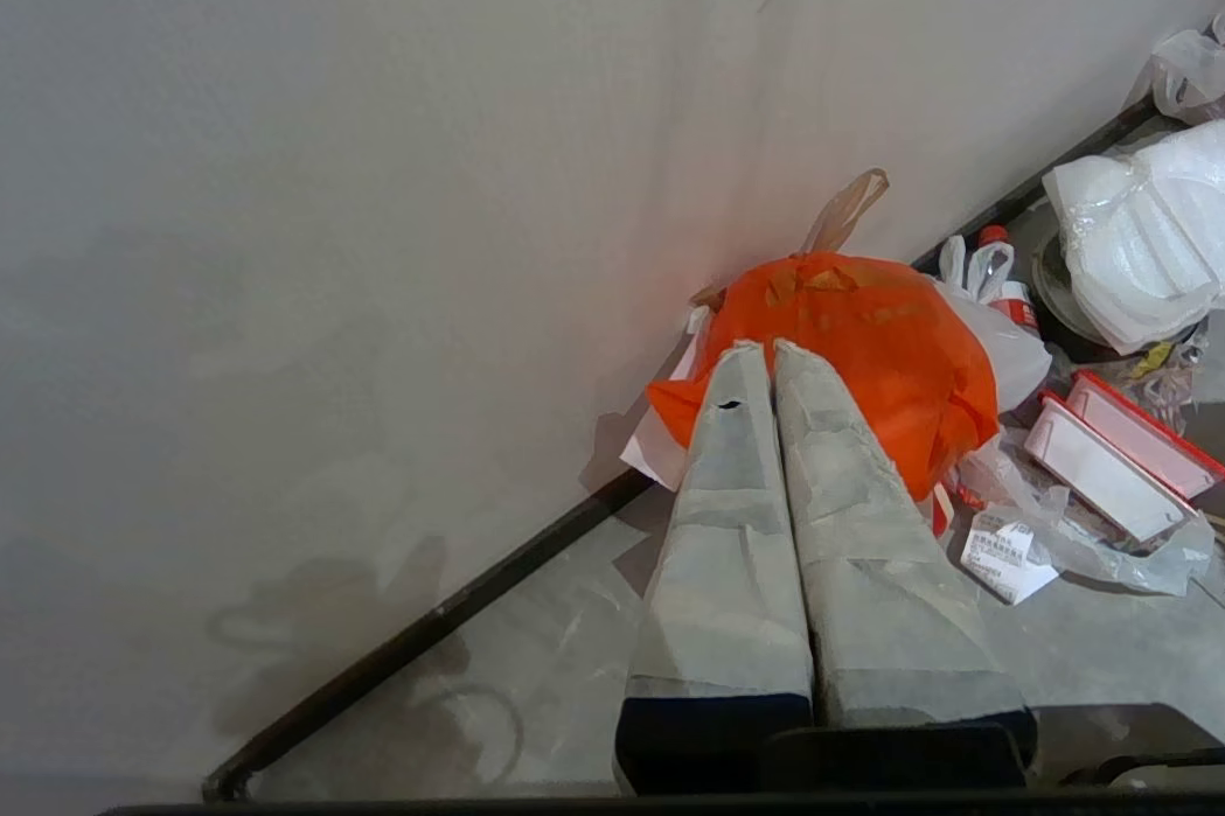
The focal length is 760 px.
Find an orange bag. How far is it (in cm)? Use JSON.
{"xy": [854, 306], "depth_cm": 53.2}
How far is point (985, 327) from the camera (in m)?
0.660
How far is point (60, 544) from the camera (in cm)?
37.0
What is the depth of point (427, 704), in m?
0.701
